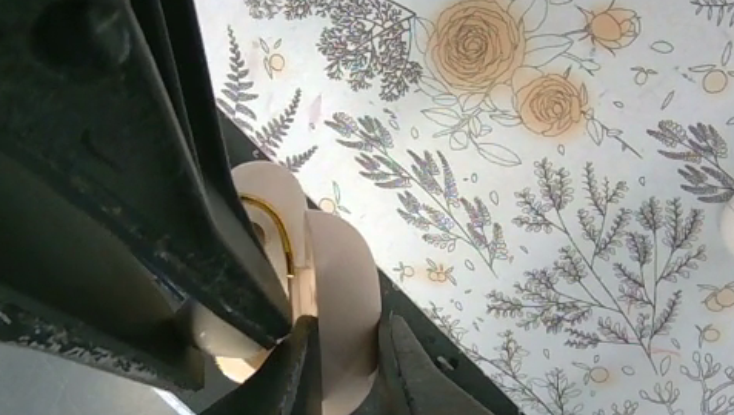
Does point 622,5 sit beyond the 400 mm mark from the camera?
nope
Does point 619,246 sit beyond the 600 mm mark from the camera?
nope
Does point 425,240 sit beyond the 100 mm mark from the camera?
yep
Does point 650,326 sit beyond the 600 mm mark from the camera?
nope
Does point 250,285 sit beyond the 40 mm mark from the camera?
yep
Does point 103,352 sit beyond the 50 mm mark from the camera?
yep
